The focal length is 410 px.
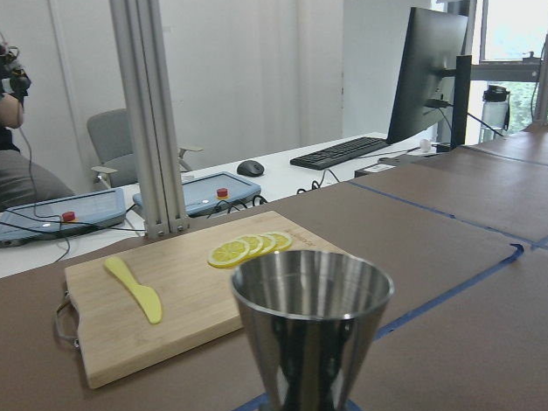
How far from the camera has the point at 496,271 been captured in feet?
1.671

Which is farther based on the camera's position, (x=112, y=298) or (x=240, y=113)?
(x=240, y=113)

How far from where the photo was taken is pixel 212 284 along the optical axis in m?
0.488

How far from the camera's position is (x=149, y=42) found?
1.874 ft

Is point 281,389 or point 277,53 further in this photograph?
point 277,53

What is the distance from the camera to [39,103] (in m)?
2.180

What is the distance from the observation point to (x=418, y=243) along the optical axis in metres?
0.594

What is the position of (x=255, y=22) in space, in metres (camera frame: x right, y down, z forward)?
(-0.123, -1.233, 2.744)

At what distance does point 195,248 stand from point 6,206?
3.184ft

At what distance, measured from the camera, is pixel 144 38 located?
56.7 centimetres

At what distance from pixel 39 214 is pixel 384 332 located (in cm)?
93.3

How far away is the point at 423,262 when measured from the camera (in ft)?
1.777

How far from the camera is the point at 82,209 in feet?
3.410

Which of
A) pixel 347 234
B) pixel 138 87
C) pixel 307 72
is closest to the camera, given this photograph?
pixel 138 87

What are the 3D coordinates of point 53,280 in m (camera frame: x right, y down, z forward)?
(-0.301, 0.102, 0.556)

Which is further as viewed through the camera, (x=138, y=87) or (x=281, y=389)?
(x=138, y=87)

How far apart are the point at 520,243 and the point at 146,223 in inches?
21.96

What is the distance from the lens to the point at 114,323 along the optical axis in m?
0.426

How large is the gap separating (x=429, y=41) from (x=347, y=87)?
1.440m

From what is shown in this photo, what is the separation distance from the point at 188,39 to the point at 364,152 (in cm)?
158.4

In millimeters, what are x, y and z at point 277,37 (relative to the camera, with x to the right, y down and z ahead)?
(22, -1078, 2610)

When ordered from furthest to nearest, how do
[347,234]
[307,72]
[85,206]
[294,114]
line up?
[294,114], [307,72], [85,206], [347,234]

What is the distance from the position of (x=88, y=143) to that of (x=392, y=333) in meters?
2.346
